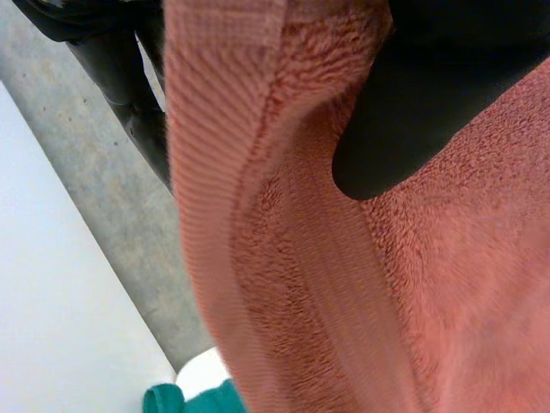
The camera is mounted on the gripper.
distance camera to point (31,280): 508 millimeters.
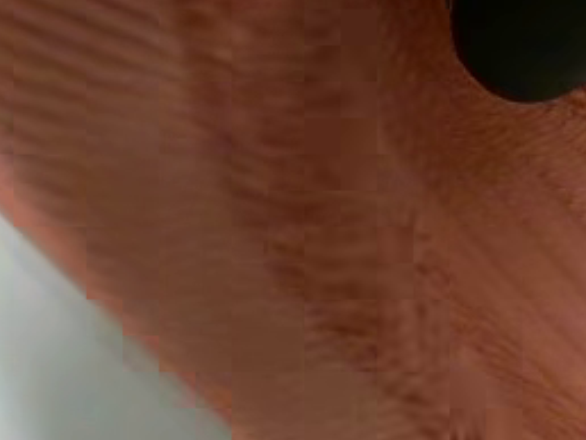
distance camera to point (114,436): 225 millimeters.
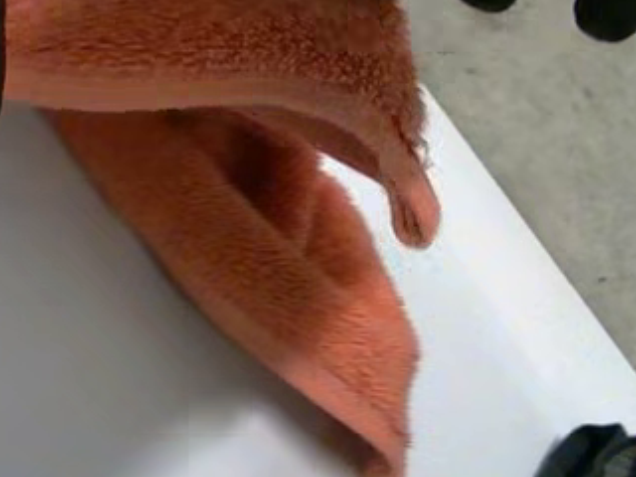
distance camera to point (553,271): 529 millimeters.
